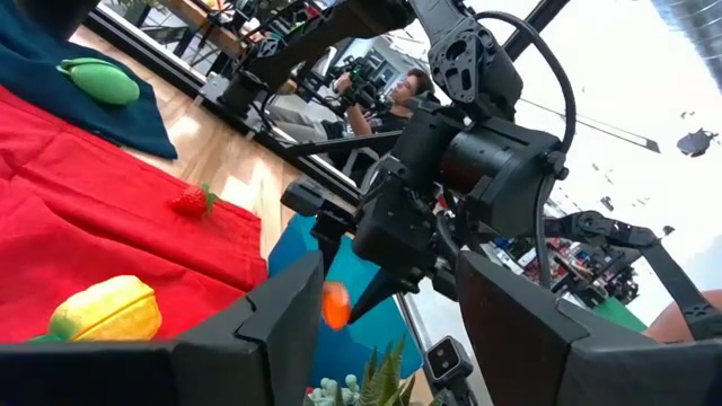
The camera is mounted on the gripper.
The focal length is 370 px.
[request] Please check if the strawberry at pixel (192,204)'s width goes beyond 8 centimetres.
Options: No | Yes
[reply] No
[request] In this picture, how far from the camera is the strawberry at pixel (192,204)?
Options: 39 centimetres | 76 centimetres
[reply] 39 centimetres
